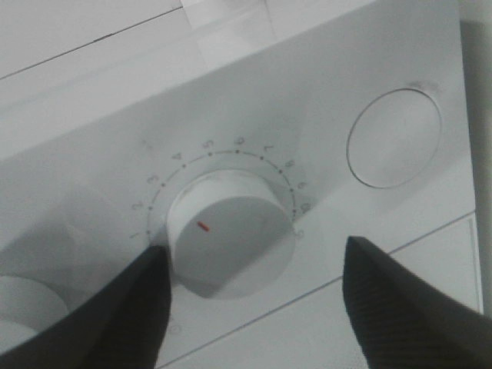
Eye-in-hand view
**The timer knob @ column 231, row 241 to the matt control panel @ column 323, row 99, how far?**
Just about 0.050 meters.

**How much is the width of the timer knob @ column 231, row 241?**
About 0.036 meters across.

